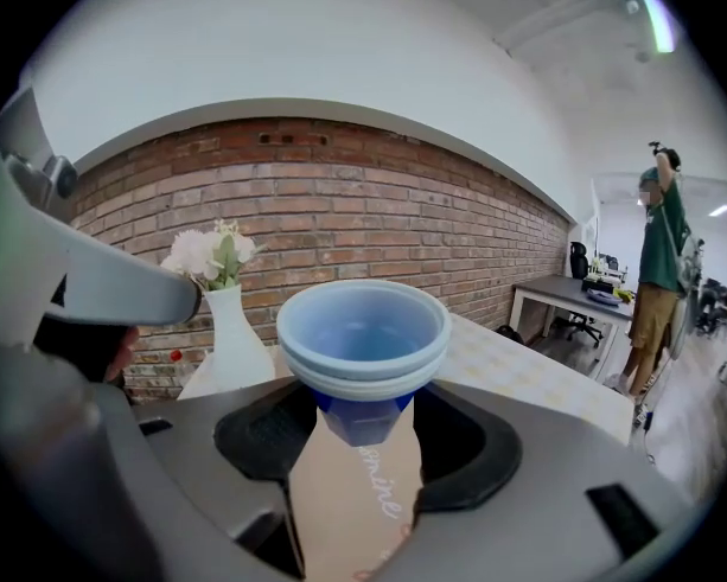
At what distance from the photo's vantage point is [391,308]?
0.10m

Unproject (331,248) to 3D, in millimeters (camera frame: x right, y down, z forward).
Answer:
(-110, -146, 599)

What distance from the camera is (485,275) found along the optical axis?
0.92 meters

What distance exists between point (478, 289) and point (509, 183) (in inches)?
29.65

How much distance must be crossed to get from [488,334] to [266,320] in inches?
27.90

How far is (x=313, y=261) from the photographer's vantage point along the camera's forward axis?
58.8 cm

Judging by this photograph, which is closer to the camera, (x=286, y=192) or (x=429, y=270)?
(x=286, y=192)

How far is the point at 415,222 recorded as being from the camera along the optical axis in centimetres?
68.7

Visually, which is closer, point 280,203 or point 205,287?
point 205,287

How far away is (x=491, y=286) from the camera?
96.3 cm

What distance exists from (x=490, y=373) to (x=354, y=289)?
377mm

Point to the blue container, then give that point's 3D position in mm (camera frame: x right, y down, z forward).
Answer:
(363,333), at (0, 25, 104)

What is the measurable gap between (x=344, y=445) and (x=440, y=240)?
0.80 meters

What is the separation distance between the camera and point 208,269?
0.624ft

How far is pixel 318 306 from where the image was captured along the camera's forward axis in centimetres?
9.9

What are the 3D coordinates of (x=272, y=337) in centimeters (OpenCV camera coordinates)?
(-32.6, 16.6, 59.2)

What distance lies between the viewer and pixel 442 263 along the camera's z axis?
2.566 feet

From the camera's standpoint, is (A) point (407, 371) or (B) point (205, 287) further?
(B) point (205, 287)
